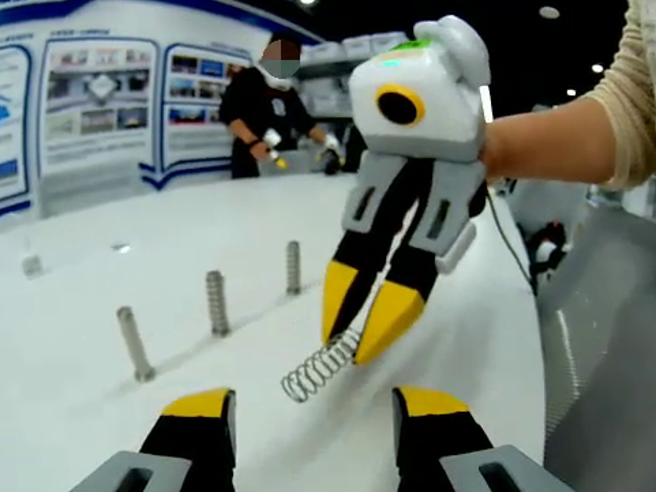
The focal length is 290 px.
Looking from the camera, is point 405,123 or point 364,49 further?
point 364,49

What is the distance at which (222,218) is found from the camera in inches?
23.62

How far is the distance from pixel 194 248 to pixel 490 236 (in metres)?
0.617

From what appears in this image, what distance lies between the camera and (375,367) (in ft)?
0.682

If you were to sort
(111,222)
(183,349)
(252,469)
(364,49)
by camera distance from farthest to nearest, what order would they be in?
1. (364,49)
2. (111,222)
3. (183,349)
4. (252,469)

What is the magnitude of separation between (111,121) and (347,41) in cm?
218.6

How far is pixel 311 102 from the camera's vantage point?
2.762 m

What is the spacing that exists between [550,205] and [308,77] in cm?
278.5

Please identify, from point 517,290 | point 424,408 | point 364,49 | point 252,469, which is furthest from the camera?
point 364,49

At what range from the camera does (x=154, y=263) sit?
0.357m

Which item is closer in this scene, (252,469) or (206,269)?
(252,469)

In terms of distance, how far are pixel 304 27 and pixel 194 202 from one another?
323.8cm

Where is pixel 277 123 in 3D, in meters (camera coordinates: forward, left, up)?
(1.454, 0.265, 0.667)

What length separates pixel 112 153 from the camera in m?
1.577

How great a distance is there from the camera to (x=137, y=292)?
27.9cm

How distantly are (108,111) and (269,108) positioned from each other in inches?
49.10

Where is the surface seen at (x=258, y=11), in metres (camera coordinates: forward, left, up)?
(2.195, 0.662, 2.429)

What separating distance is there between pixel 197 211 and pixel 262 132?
3.017ft

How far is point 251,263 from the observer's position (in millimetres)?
379

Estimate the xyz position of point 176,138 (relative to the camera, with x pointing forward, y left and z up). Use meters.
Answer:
(2.000, 1.209, 0.886)

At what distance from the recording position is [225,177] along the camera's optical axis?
2.542 meters

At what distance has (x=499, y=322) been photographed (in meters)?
0.268

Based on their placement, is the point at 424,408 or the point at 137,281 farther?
the point at 137,281
